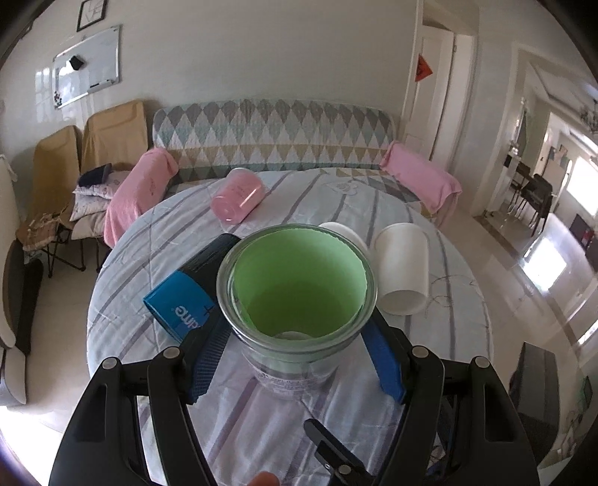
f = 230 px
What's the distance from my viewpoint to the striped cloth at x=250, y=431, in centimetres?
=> Maybe 13.4 centimetres.
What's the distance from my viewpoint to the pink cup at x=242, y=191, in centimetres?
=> Maybe 31.5 centimetres.
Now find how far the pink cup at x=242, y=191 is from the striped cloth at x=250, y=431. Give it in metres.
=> It's about 0.289 metres.
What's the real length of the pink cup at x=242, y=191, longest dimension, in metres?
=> 0.085 metres.
